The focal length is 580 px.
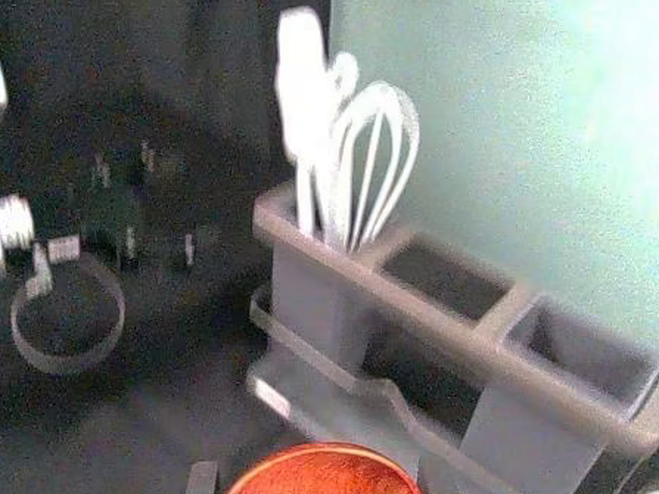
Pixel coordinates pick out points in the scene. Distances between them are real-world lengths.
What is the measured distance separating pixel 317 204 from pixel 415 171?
2.079 ft

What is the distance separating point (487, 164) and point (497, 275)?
59.1 centimetres

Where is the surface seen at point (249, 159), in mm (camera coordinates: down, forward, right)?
(-107, 715, -99)

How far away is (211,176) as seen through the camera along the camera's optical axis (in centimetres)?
67.6

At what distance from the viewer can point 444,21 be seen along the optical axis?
82.4 cm

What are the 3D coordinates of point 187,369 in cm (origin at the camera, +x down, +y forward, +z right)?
(9.6, 44.6, -11.1)

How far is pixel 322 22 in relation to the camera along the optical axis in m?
0.901

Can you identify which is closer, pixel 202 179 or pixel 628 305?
pixel 202 179

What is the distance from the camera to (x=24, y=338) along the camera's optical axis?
1.470ft

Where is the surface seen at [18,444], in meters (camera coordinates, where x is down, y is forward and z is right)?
(0.137, 0.380, -0.216)

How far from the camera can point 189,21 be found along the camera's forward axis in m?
0.838

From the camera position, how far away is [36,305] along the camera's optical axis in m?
0.477

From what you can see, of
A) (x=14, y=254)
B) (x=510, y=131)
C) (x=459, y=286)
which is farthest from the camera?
(x=510, y=131)

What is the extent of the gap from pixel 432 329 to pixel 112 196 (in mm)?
256

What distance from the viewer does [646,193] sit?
76.0 centimetres

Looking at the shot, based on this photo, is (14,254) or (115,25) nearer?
(14,254)

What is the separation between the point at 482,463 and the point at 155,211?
42.5 cm

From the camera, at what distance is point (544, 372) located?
265mm

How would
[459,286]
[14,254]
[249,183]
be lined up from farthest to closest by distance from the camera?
[249,183]
[14,254]
[459,286]

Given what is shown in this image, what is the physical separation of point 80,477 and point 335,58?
30.57 inches

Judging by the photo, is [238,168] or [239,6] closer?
[238,168]

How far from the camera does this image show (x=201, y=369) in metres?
0.447

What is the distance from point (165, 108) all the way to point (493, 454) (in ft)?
2.159
